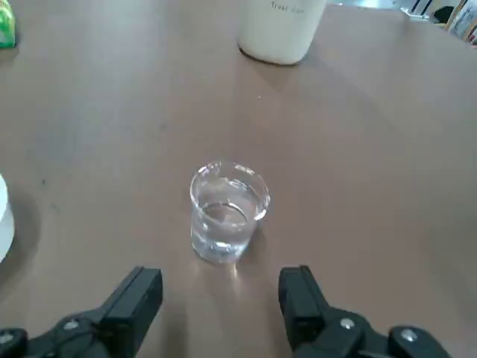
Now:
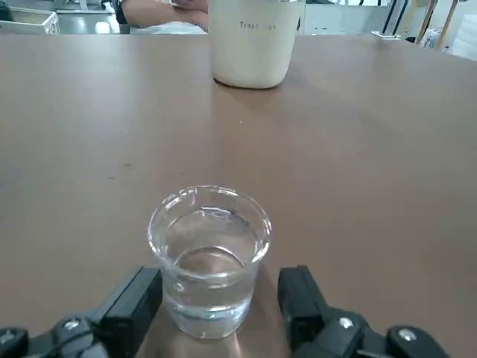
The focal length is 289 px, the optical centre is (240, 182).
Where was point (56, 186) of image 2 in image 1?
[108, 139]
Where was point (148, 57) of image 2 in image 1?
[180, 16]
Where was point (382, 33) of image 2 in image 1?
[411, 12]
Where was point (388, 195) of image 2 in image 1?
[370, 180]
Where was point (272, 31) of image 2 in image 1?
[300, 15]
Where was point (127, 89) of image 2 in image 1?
[161, 50]
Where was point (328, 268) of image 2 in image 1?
[310, 229]
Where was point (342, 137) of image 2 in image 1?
[344, 123]
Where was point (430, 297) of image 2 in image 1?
[378, 258]
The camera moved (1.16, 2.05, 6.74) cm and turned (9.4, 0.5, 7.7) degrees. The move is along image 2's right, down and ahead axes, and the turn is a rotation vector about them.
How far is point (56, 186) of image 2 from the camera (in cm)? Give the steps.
Same point in image 1: (108, 139)
Lens distortion: small
Without the rotation = (108, 139) rotated by (-9.4, -0.5, -7.7) degrees = (104, 205)
Disparity in x = 104 - 56 = 48 px
Pixels from centre = 104 - 240 = -136 px
Depth = (focal length * move right - pixels from centre * move ahead) / disparity = (289 * 1.16 - (-136) * 6.74) / 48 = (335.24 - (-916.64)) / 48 = 1251.88 / 48 = 26.1 cm
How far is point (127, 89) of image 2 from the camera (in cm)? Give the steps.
Same point in image 1: (161, 50)
Lens distortion: small
Without the rotation = (161, 50) rotated by (-9.4, -0.5, -7.7) degrees = (150, 114)
Disparity in y = 114 - 89 = 25 px
Pixels from centre = 114 - 182 = -68 px
Depth = (focal length * move down - pixels from centre * move ahead) / disparity = (289 * 2.05 - (-68) * 6.74) / 25 = (592.45 - (-458.32)) / 25 = 1050.77 / 25 = 42.0 cm
